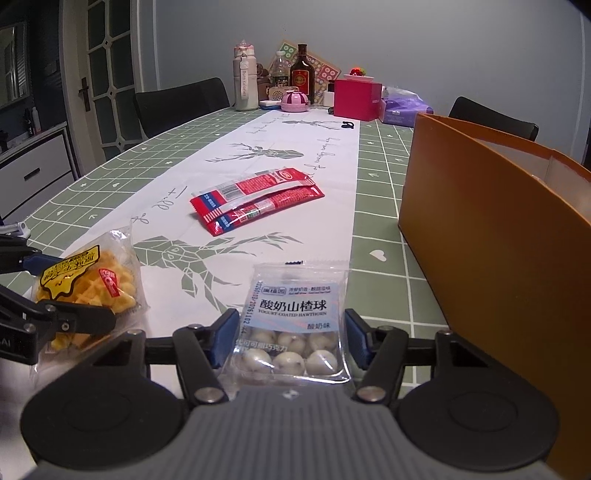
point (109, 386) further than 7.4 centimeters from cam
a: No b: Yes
a: No
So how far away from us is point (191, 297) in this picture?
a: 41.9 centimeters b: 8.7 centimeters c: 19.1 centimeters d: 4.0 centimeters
c: 19.1 centimeters
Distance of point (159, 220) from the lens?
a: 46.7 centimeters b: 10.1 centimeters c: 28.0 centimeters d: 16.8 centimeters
c: 28.0 centimeters
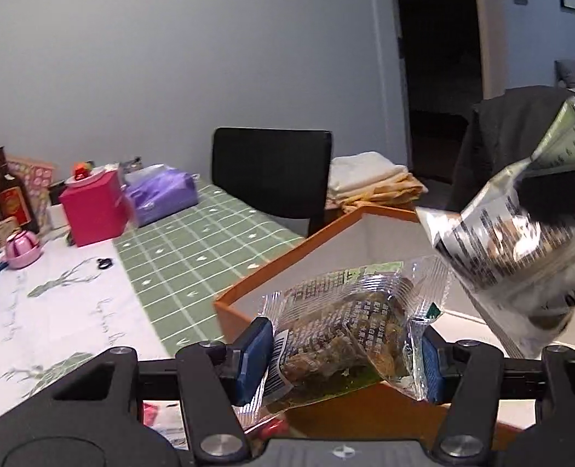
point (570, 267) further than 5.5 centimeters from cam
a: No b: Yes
b: Yes
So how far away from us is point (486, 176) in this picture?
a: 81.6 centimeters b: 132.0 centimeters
a: 81.6 centimeters
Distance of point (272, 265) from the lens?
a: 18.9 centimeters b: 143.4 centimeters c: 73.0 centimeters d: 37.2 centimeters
d: 37.2 centimeters
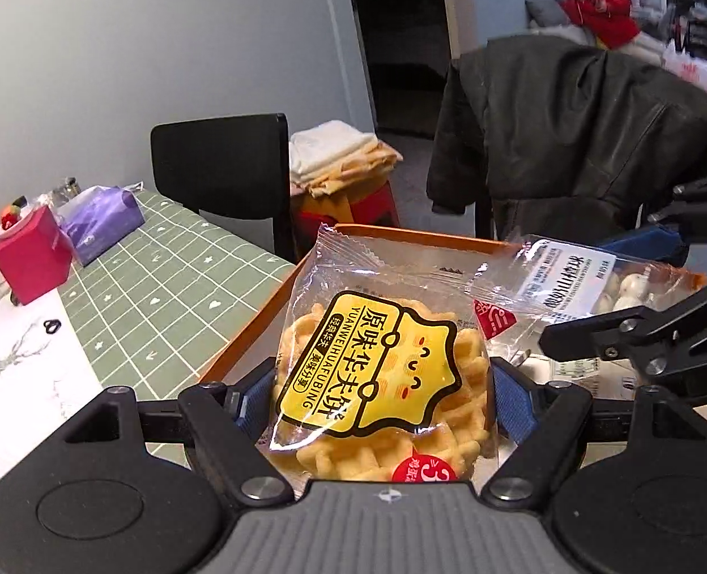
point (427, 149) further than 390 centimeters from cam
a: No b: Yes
a: No
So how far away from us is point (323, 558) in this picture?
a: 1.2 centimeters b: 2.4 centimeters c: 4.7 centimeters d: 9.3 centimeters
c: 4.7 centimeters
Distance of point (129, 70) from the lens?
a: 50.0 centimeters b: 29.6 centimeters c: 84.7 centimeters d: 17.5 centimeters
c: 84.7 centimeters
